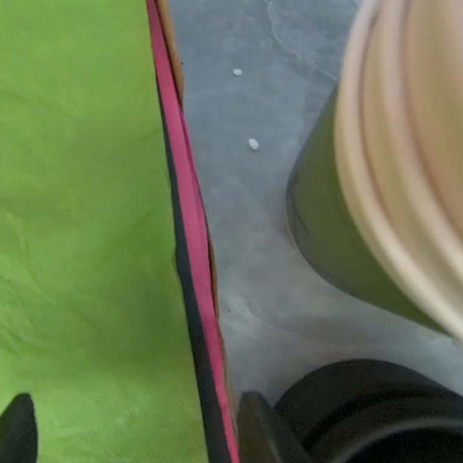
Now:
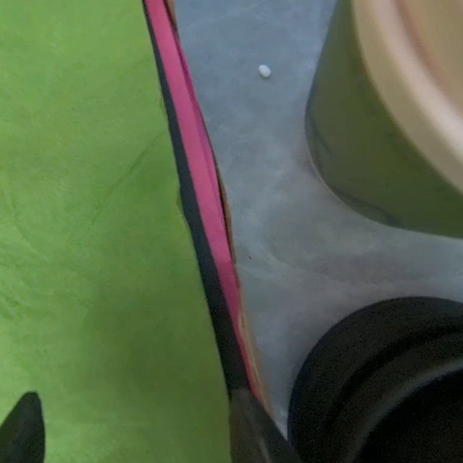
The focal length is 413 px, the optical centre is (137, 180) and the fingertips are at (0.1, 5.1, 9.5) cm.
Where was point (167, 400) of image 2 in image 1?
[151, 440]
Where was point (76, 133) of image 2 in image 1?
[88, 190]
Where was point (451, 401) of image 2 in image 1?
[396, 456]
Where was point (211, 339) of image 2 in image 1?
[193, 387]
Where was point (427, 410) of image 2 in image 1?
out of view
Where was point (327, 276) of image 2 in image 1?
[296, 334]
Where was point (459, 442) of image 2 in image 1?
out of view
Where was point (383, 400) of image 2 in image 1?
[341, 449]
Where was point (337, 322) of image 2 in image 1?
[302, 377]
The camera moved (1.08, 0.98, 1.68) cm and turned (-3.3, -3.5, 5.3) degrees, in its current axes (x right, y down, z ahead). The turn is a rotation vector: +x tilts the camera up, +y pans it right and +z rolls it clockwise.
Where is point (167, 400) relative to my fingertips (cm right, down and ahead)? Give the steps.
In image 1: (151, 440)
Lens distortion: small
Corrected for the turn = (151, 440) rotated by (3.3, 3.5, -5.3) degrees = (198, 406)
Disparity in x = 198 - 167 = 31 px
Pixels from centre = 198 - 137 = 61 px
Depth = (focal length * move right - pixels from centre * move ahead) / disparity = (413 * 1.08 - 61 * 1.68) / 31 = (446.04 - 102.48) / 31 = 343.56 / 31 = 11.1 cm
Right of the camera ~ 0.8 cm
Down from the camera ~ 5.5 cm
From the fingertips = (right, down, depth) - fingertips = (0.8, 5.5, 11.1) - (0.1, 5.1, 9.5) = (0.7, 0.4, 1.6) cm
Would the fingertips close on that exact spot? maybe
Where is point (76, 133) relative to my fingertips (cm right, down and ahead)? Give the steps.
In image 1: (88, 190)
Lens distortion: small
Corrected for the turn = (88, 190) rotated by (3.3, 3.5, -5.3) degrees = (113, 170)
Disparity in x = 113 - 76 = 37 px
Pixels from centre = 113 - 137 = -24 px
Depth = (focal length * move right - pixels from centre * move ahead) / disparity = (413 * 1.08 - (-24) * 1.68) / 37 = (446.04 - (-40.32)) / 37 = 486.36 / 37 = 13.1 cm
Right of the camera = (x - centre x) * depth / focal length = (76 - 137) * 13.1 / 413 = -1.9 cm
Down from the camera = (y - centre y) * depth / focal length = (133 - 180) * 13.1 / 413 = -1.5 cm
From the fingertips = (right, down, depth) - fingertips = (-1.9, -1.5, 13.1) - (0.1, 5.1, 9.5) = (-2.0, -6.6, 3.6) cm
Would the fingertips close on that exact spot? no
